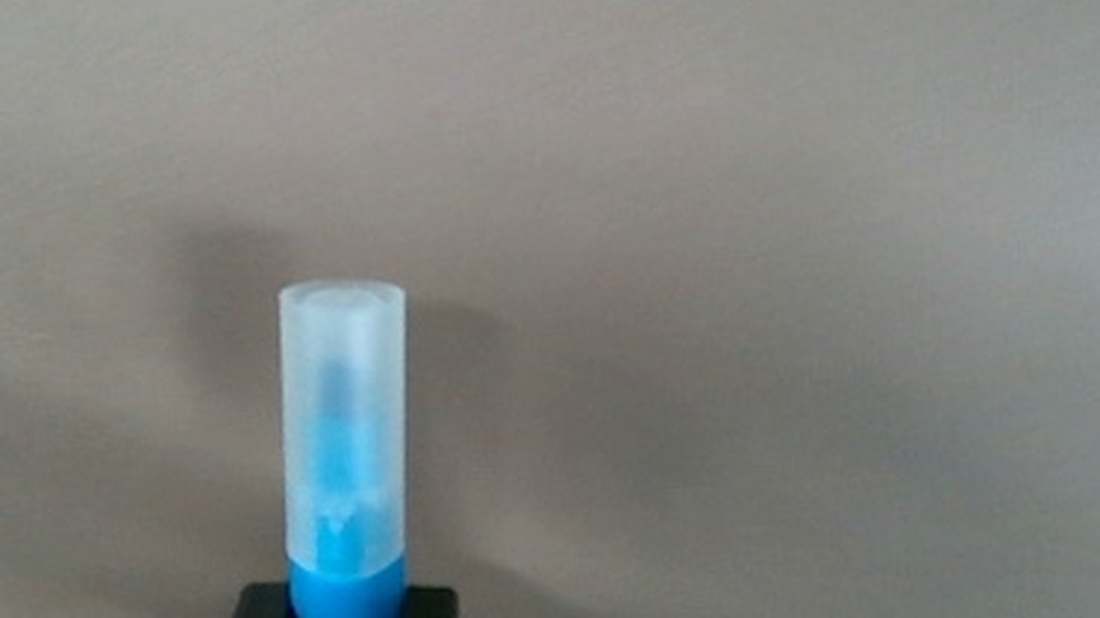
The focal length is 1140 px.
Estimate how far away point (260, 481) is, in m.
0.177
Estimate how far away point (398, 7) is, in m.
0.163
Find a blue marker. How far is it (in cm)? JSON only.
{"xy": [342, 328], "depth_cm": 14.1}
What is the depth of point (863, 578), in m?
0.177
